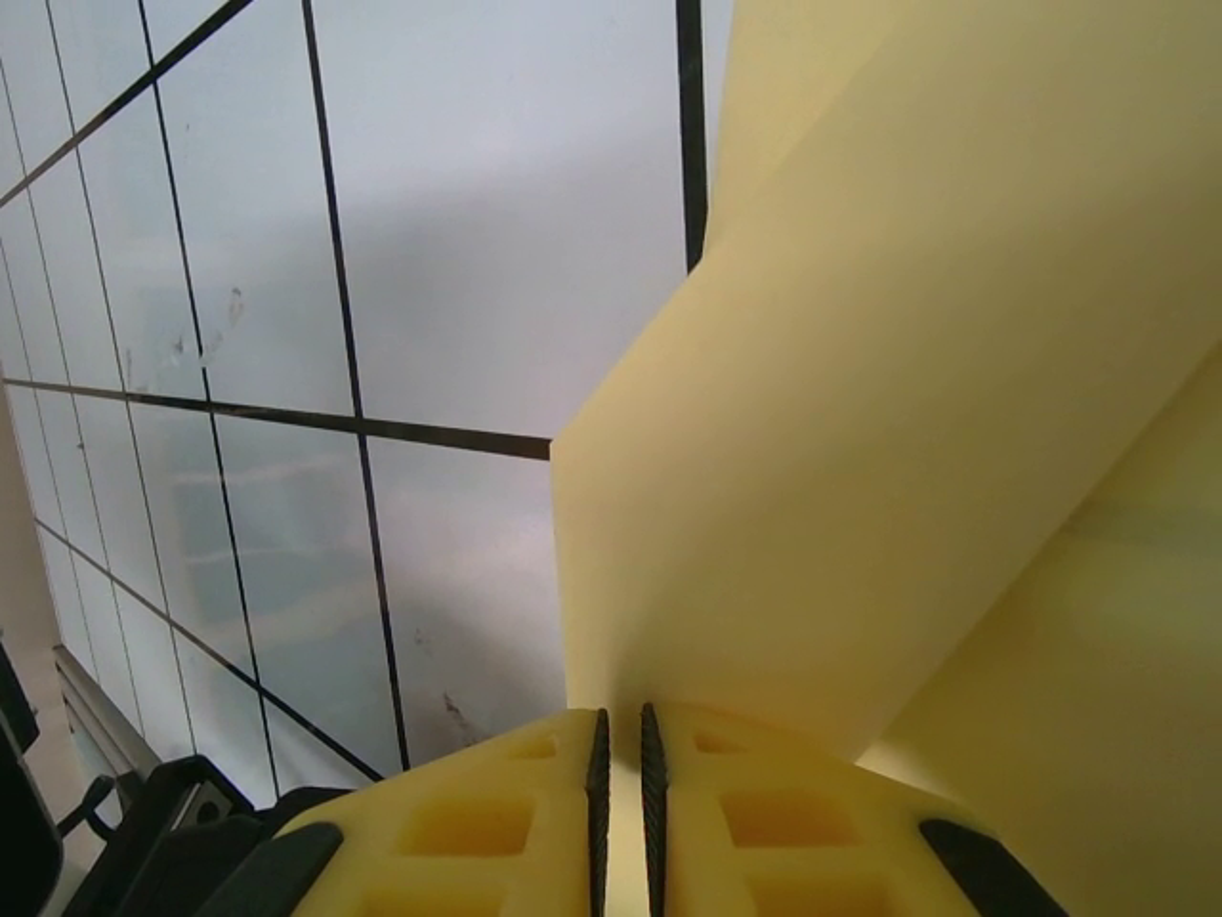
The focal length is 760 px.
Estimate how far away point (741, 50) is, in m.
0.09
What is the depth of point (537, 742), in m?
0.08
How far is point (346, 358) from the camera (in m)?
0.17
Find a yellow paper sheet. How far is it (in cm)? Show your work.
Pixel: (923, 339)
Endpoints: (733, 217), (1071, 507)
Size in the image = √((1071 - 733)² + (507 - 217)²) = 445 px
Actual size ≈ 4.7 cm
Depth = focal length × actual size / size in the image = 760 × 4.7 / 445 = 8.0 cm
